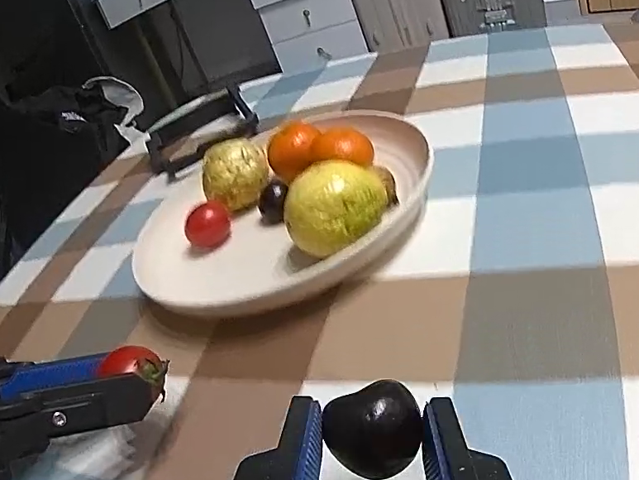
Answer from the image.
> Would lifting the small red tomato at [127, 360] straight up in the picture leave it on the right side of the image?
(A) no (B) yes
(A)
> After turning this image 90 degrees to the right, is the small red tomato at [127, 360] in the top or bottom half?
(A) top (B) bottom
(A)
